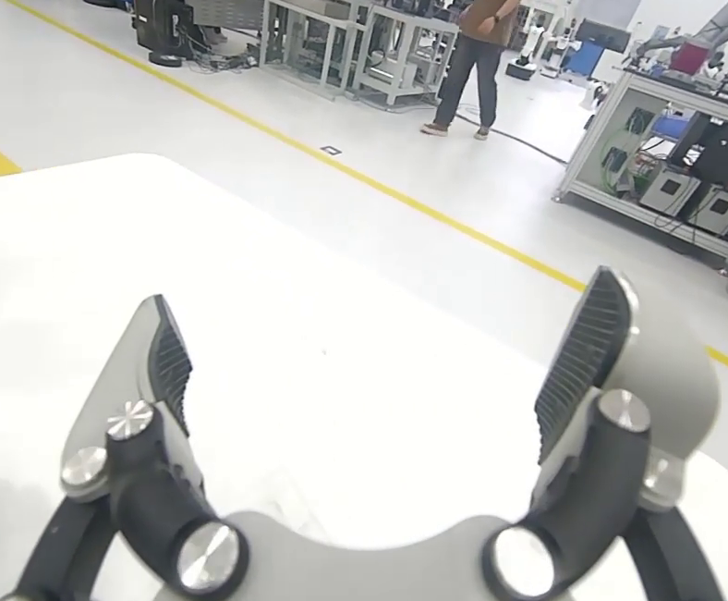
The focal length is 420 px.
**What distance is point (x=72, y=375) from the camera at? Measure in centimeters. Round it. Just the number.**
38

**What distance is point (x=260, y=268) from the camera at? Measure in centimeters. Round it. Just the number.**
56

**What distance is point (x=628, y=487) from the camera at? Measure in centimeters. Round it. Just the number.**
7

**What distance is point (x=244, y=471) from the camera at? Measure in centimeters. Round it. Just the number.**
36

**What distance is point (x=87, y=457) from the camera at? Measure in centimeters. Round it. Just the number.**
8

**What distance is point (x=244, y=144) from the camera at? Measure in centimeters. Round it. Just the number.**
246

